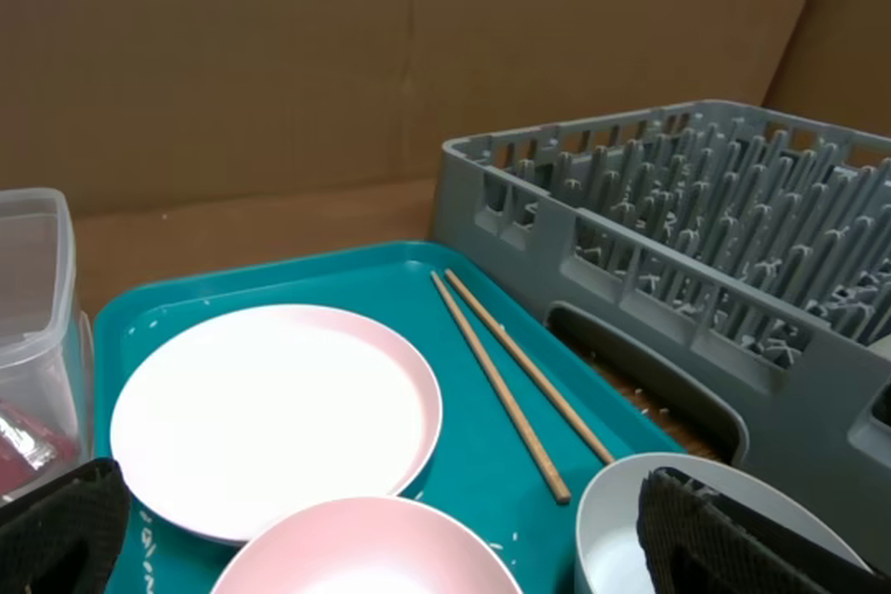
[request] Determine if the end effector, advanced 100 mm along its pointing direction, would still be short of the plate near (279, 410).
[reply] yes
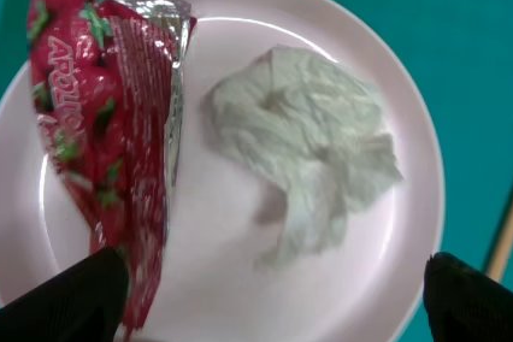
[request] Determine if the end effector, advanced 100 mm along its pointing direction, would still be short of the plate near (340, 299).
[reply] no
